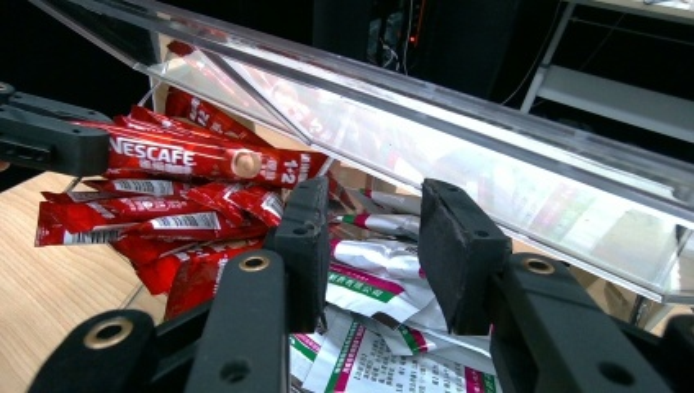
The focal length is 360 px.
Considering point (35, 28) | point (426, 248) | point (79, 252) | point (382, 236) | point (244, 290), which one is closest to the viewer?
point (244, 290)

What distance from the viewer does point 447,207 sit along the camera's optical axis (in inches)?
3.27

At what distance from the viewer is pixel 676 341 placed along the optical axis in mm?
54

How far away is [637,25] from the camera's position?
1.428 metres

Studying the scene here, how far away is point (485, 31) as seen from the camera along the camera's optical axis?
1423 mm

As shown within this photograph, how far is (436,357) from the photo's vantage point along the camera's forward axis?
0.147m

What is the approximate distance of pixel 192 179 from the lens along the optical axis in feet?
0.701

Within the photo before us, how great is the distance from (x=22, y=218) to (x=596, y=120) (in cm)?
224.8

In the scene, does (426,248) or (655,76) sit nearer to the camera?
(426,248)

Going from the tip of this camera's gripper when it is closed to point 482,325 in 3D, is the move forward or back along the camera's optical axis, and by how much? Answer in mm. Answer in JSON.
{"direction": "back", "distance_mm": 35}

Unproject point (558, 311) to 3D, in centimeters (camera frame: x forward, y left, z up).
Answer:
(5.5, -3.3, -1.8)

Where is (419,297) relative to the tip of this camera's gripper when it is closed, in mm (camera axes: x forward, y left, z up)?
(31, -21, -34)

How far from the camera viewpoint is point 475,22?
1455 mm

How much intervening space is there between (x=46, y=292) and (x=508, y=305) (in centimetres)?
47.7

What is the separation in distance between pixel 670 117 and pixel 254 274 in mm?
1887

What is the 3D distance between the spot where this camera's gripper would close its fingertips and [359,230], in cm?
7.0

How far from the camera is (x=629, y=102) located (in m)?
1.450

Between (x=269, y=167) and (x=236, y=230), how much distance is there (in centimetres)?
3.7

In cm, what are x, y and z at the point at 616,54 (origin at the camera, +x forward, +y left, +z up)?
(151.8, -116.1, 60.8)

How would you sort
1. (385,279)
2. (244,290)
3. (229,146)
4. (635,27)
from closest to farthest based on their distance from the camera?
(244,290) → (385,279) → (229,146) → (635,27)

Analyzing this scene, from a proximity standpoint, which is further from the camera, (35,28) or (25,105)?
(35,28)

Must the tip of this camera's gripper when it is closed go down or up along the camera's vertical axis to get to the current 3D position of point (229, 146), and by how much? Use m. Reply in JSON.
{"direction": "up", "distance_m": 0.034}

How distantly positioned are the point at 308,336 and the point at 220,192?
3.08 inches

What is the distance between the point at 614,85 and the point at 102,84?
1.859 meters

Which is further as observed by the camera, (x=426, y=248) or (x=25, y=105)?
(x=25, y=105)

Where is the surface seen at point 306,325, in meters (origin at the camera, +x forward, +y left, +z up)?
(0.079, 0.009, -0.029)

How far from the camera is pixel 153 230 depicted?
154 millimetres
